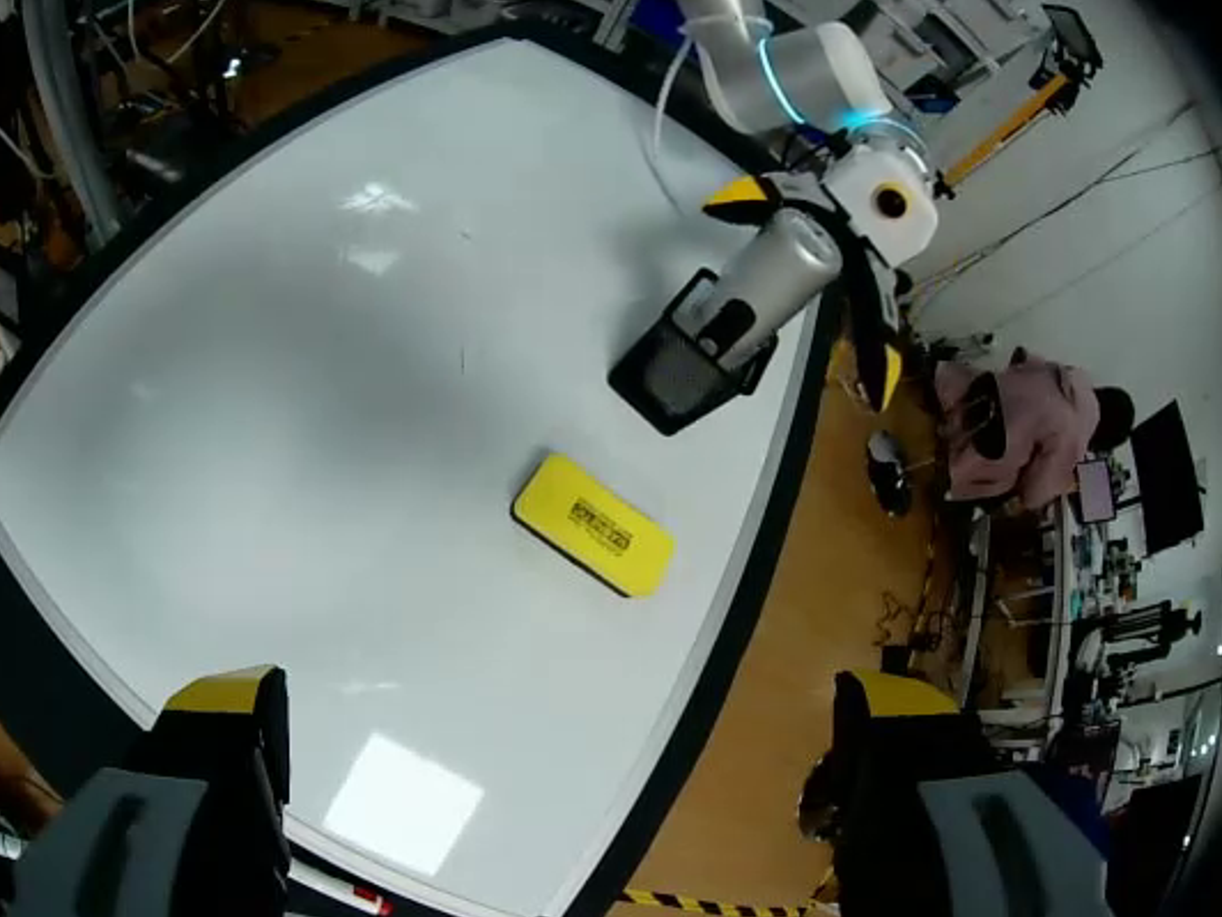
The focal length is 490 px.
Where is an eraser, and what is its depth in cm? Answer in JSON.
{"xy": [596, 522], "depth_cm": 31.3}
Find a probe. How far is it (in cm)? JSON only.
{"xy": [763, 295], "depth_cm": 26.1}
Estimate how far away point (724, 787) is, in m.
1.11
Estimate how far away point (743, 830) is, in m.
1.08
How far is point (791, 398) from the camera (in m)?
0.46
